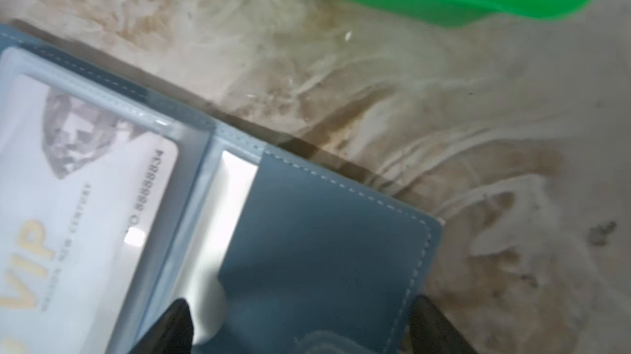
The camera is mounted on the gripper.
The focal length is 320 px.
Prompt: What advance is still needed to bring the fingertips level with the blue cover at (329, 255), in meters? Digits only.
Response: 0.006

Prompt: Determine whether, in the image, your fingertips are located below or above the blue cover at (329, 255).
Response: below

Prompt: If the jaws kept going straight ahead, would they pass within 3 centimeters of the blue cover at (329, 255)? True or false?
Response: true

